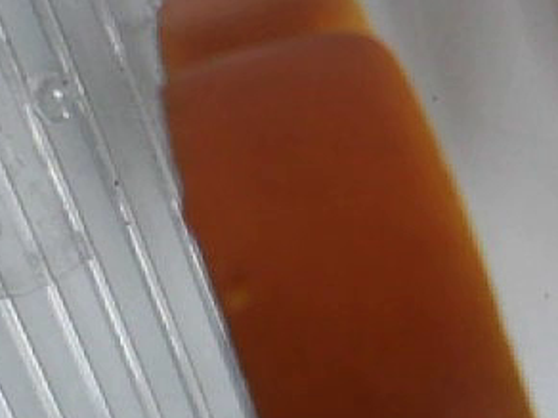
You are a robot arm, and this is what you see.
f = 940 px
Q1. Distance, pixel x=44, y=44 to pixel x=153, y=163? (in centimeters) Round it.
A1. 3 cm.

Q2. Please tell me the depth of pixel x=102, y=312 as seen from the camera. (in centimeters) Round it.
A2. 21 cm.

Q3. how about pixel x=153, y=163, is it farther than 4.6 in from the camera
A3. Yep.

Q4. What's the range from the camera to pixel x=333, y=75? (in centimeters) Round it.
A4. 7 cm.

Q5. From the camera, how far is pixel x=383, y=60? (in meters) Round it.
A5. 0.07 m.

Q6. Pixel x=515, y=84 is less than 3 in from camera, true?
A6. Nope.

